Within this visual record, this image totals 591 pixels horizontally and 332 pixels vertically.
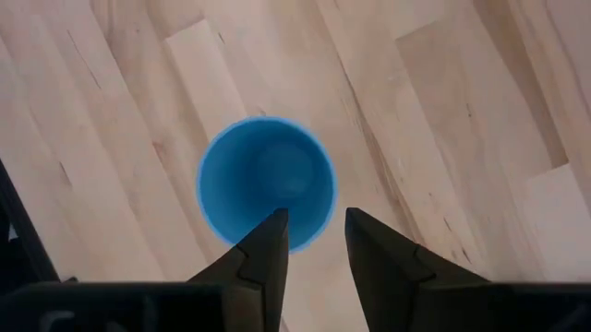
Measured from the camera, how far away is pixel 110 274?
0.950ft

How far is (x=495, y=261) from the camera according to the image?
0.855ft

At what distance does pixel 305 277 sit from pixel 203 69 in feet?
0.685

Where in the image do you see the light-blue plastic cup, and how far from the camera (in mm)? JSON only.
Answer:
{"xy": [266, 182], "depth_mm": 269}

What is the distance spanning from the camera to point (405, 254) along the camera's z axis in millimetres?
69

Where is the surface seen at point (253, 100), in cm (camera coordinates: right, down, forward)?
(-3.5, -5.9, 26.4)

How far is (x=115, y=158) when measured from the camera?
0.279 metres

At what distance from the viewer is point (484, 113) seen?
0.250 meters

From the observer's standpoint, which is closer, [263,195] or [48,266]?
[263,195]

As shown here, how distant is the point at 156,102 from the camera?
10.67 inches

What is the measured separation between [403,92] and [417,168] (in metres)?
0.066

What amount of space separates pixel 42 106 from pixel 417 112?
344 mm

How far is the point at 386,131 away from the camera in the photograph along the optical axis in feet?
0.845

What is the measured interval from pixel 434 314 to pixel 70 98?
0.336 meters

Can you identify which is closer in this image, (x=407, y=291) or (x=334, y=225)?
(x=407, y=291)

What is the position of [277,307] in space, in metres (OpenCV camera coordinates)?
(-0.004, 0.038, 0.081)

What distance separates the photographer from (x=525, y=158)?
251 mm

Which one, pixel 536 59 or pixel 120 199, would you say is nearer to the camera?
pixel 536 59
